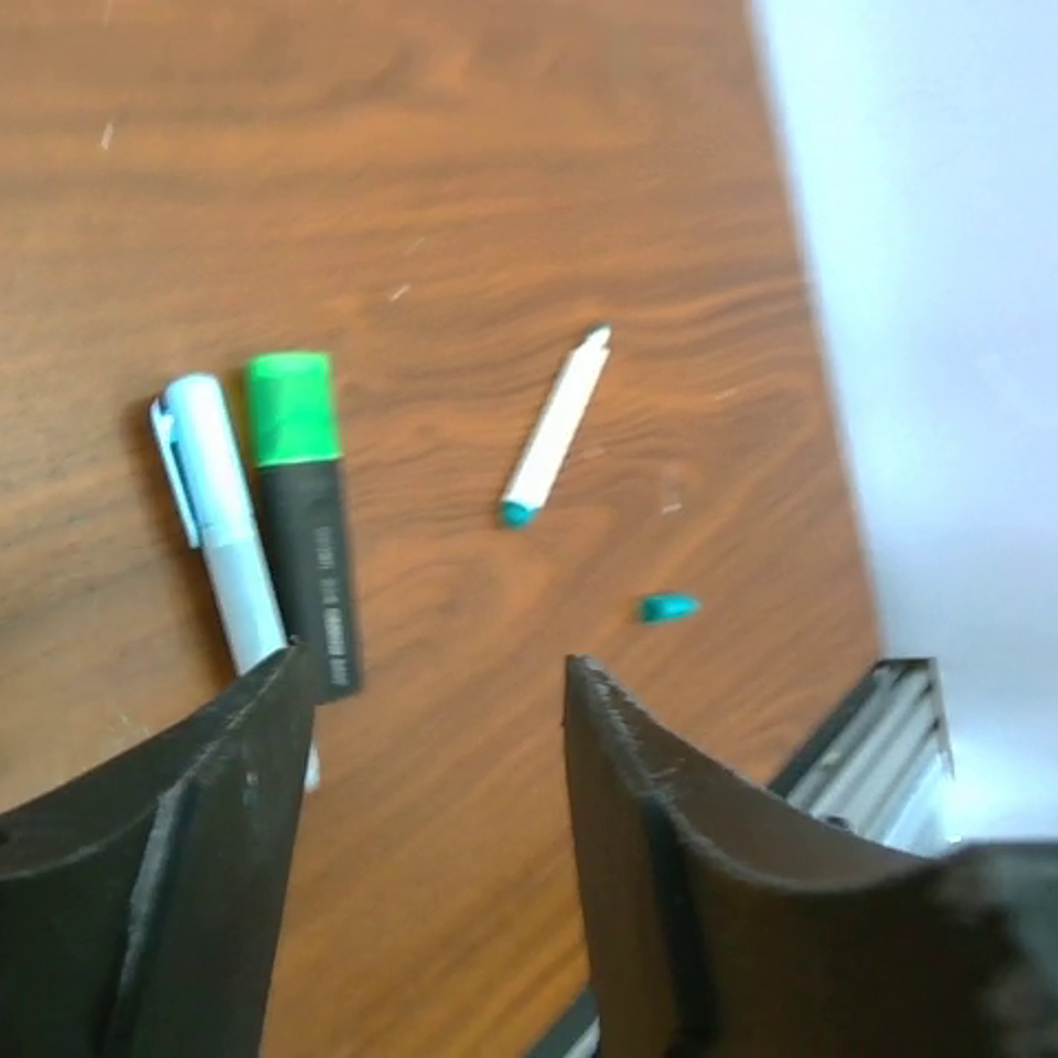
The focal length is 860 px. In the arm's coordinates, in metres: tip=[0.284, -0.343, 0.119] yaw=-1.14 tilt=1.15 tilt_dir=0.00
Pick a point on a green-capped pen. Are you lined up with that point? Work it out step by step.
Green-capped pen: pixel (305, 530)
Spot straight below the gripper: (148, 668)
Gap right in the image: about 0.039 m
Gap up in the image: about 0.040 m
Image right, in the arm's axes = (cos(yaw), sin(yaw)) = (cos(-1.14), sin(-1.14)) = (0.418, -0.909)
Image up, in the arm's axes = (-sin(yaw), cos(yaw)) = (0.909, 0.418)
Move = gap right * image right + gap up * image up = 0.039 * (0.418, -0.909) + 0.040 * (0.909, 0.418) = (0.053, -0.019) m
New position = tip + move = (0.284, -0.343) + (0.053, -0.019) = (0.337, -0.362) m
Length of the move = sqrt(0.053^2 + (-0.019)^2) = 0.056 m
Lined up (within 0.02 m)? 0.056 >= 0.02, so no
